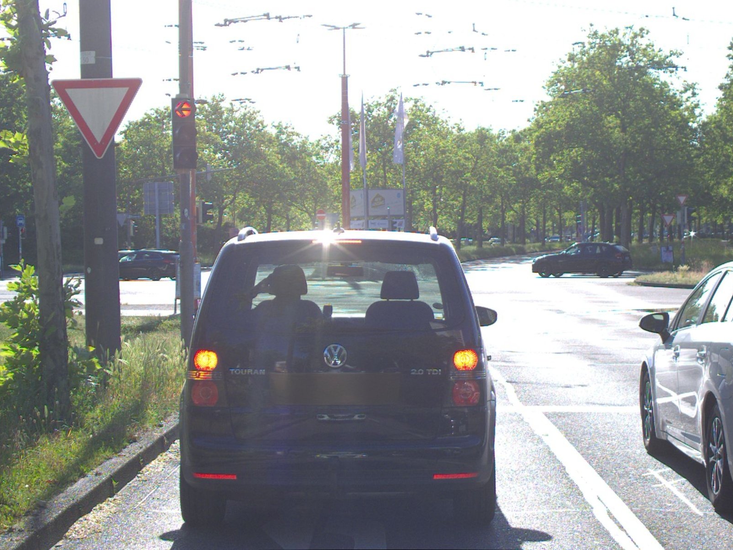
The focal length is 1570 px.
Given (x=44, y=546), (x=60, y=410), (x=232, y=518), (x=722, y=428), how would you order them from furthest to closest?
(x=60, y=410) > (x=722, y=428) > (x=232, y=518) > (x=44, y=546)

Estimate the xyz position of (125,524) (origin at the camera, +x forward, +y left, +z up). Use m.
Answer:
(8.48, 1.30, -1.33)

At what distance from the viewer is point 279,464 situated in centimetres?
795

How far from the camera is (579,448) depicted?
12115mm

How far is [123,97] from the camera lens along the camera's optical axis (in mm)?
14540

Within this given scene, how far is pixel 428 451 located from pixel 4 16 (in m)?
6.08

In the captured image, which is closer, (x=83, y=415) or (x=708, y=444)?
(x=708, y=444)

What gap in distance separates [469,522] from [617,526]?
91cm

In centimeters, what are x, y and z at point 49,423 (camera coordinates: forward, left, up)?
(1175, 236, -110)

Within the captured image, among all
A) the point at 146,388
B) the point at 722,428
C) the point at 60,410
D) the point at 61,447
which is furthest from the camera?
the point at 146,388

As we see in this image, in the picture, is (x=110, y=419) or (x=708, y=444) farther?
(x=110, y=419)

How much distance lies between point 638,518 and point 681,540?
2.28 ft

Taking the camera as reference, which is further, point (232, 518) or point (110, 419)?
point (110, 419)

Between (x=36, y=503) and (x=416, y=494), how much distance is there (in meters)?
2.09

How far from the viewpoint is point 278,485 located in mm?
7920

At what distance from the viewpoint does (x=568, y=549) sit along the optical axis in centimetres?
802

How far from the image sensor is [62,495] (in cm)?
888

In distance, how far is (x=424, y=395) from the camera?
314 inches

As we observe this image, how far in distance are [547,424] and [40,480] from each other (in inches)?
232

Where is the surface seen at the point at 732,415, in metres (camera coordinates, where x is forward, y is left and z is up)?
(8.91, -2.08, -0.79)

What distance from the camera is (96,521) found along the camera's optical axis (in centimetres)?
867

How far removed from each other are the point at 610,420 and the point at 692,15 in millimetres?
21800

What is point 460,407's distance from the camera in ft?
26.4
